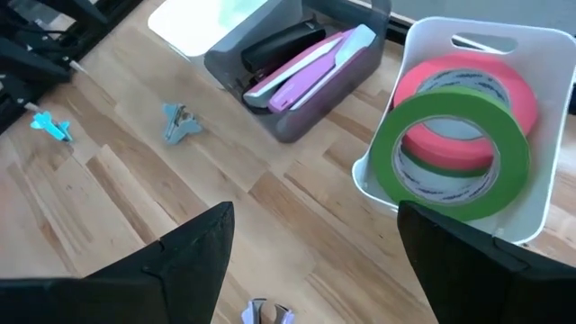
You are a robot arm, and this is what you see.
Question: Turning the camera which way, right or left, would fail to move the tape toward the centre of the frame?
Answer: left

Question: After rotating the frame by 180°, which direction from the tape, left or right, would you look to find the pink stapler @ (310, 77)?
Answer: right

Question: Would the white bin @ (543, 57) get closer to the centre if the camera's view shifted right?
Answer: yes

